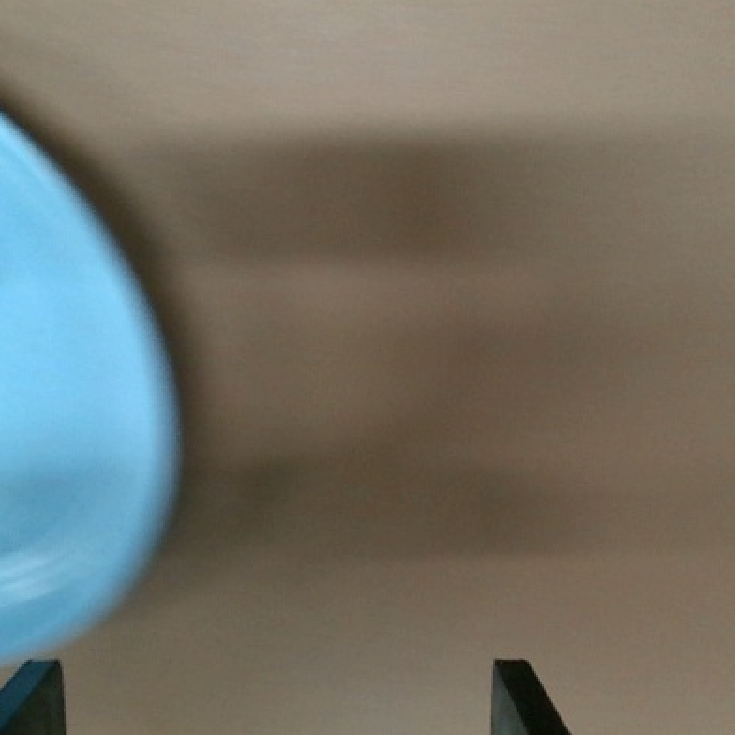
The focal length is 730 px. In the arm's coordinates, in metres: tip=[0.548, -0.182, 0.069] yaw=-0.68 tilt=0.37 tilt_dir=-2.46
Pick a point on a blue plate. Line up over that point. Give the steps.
Blue plate: at (4, 505)
Spot straight below the gripper: (310, 496)
Gap right in the picture ≈ -0.097 m
Gap up in the picture ≈ 0.000 m
Picture right, in the arm's axes = (cos(yaw), sin(yaw)) = (cos(-0.68), sin(-0.68)) = (0.778, -0.629)
Picture up, in the arm's axes = (-sin(yaw), cos(yaw)) = (0.629, 0.778)
Move = gap right × picture right + gap up × picture up = -0.097 × (0.778, -0.629) + 0.000 × (0.629, 0.778) = (-0.075, 0.061) m
Target = tip + move = (0.548, -0.182) + (-0.075, 0.061) = (0.473, -0.121) m
Length of the move = √((-0.075)² + 0.061²) = 0.097 m
Lined up before the move (within 0.02 m)? 0.097 ≥ 0.02, so no
